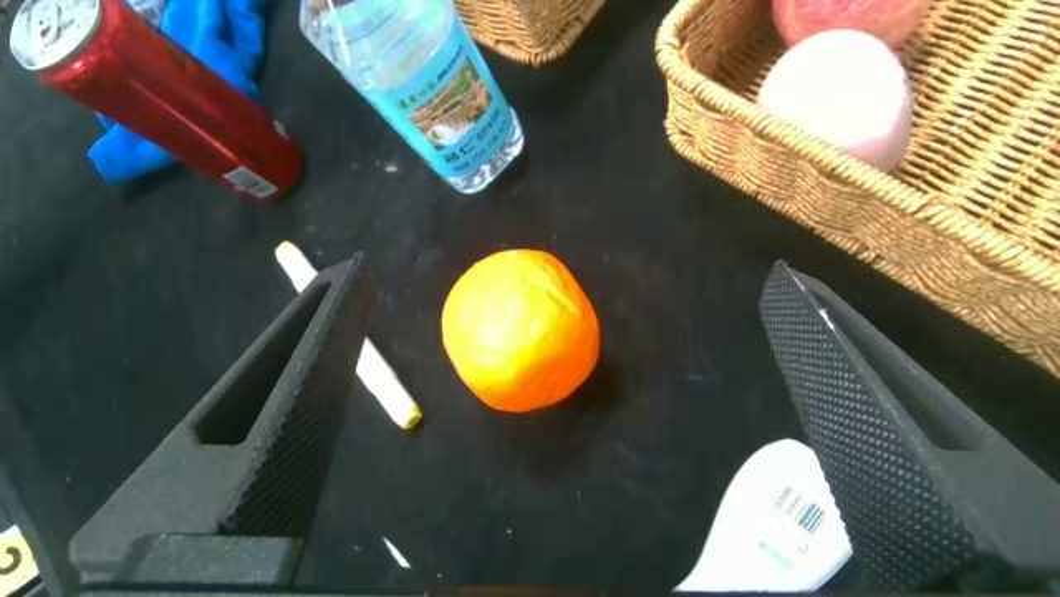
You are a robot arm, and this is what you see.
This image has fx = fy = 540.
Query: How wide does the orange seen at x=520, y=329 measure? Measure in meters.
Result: 0.068
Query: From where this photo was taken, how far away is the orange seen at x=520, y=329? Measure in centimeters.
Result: 22.6
